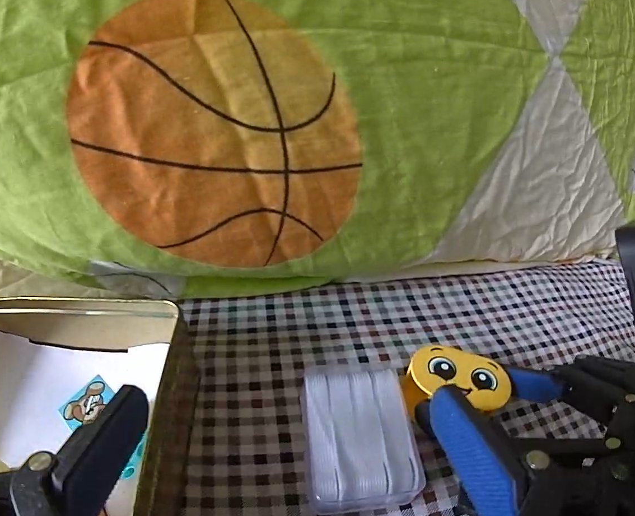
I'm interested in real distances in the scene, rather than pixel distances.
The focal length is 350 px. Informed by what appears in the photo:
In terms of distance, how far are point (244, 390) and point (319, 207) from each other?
0.114 meters

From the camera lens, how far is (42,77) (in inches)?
4.17

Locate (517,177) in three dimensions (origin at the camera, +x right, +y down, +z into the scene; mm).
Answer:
(156, -65, 229)

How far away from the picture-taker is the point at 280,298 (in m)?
0.259

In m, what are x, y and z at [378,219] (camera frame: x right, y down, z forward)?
(0.038, -0.024, 0.211)

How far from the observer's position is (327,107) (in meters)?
0.164

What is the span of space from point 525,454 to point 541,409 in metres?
0.156

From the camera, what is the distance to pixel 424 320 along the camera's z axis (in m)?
0.246

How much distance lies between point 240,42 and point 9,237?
6.93 inches

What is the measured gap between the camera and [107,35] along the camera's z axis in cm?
11.0

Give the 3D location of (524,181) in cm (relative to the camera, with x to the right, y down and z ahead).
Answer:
(16.5, -6.4, 23.3)

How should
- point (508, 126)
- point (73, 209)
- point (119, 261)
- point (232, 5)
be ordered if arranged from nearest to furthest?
point (232, 5), point (73, 209), point (119, 261), point (508, 126)

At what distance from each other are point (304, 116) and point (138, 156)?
3.33 inches

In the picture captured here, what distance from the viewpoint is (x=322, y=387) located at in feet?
0.542

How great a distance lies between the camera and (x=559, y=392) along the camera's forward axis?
5.50 inches

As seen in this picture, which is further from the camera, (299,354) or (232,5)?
(299,354)

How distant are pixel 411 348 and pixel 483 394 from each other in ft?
0.227

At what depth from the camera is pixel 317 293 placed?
0.871 ft

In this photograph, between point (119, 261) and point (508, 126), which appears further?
point (508, 126)

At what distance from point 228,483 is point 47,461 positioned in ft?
0.346

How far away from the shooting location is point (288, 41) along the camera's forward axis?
140 millimetres

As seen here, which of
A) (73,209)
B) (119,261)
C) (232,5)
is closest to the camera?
(232,5)
